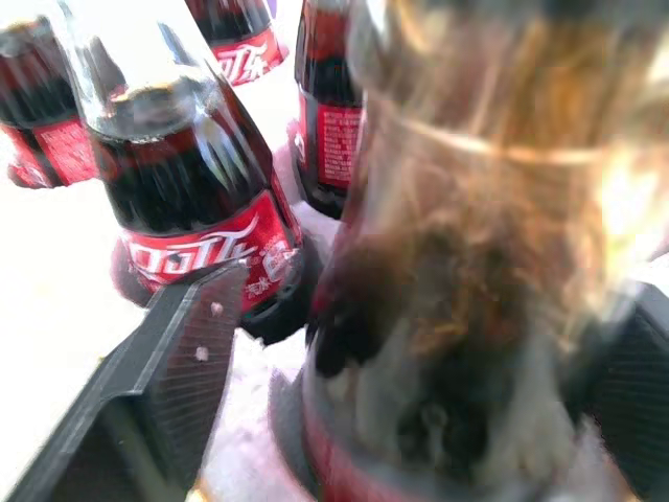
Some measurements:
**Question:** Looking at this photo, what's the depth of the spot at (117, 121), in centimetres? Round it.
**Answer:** 11

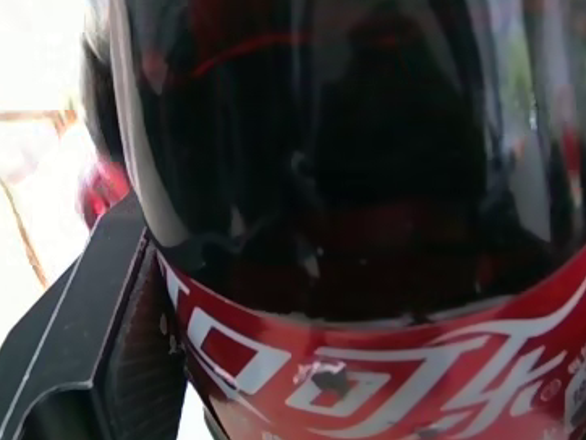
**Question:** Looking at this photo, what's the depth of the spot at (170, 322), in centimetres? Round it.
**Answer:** 7

